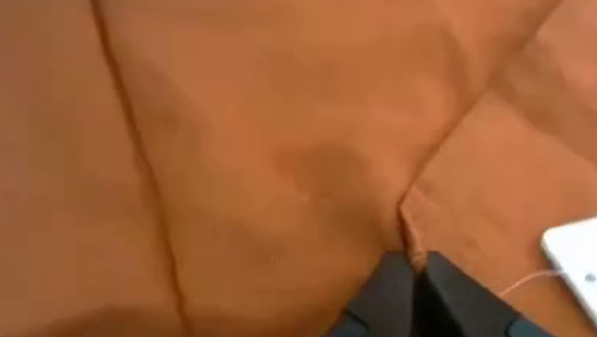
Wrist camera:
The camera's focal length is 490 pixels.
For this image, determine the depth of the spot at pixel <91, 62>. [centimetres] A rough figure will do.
The camera is 14 cm from the spot at pixel <91, 62>.

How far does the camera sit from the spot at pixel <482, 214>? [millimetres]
The camera is 138 mm from the spot at pixel <482, 214>.

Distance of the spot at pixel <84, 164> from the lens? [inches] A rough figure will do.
I'd say 5 in.

